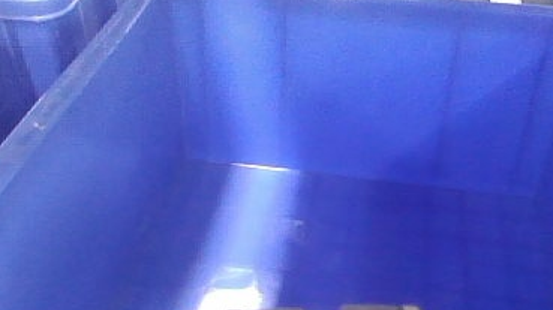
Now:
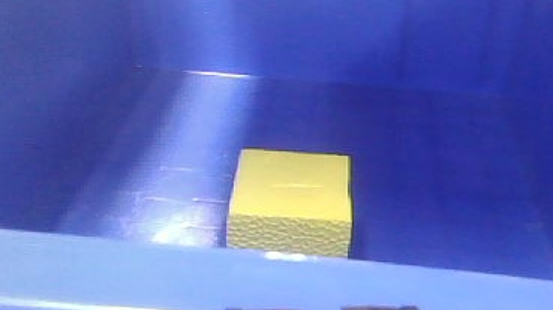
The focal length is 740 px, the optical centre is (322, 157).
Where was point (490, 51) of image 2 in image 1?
[524, 158]
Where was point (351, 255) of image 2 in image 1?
out of view
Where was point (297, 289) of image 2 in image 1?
out of view
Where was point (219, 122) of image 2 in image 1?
[263, 229]
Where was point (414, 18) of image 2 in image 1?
[451, 127]
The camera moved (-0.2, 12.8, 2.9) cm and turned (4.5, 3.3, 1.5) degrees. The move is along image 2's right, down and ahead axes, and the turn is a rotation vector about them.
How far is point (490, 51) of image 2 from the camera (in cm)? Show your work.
Match in image 1: (524, 158)
Lens distortion: small
With the camera's turn undone = (524, 158) rotated by (-4.5, -3.3, -1.5) degrees = (480, 211)
Parallax in y = 211 - 51 = 160 px
Pixels from centre = 211 - 157 = 54 px
Depth = (focal length · move down - pixels from centre · move ahead) / parallax = (740 · 12.8 - 54 · 2.9) / 160 = (9472 - 156.6) / 160 = 9315.4 / 160 = 58.2 cm
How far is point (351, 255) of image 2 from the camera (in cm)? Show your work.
Match in image 1: out of view, so can't triangulate
Depth ≈ 42.5 cm
